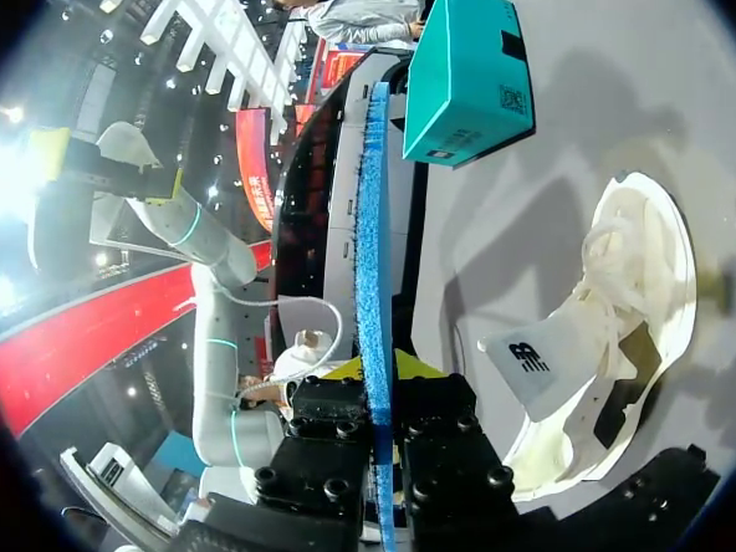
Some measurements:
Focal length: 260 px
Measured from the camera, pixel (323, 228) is 8.7 feet away.
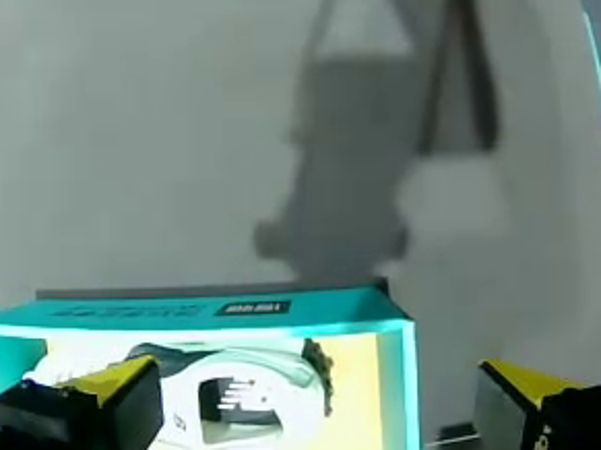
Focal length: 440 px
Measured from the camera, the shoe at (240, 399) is 1.2 feet away.
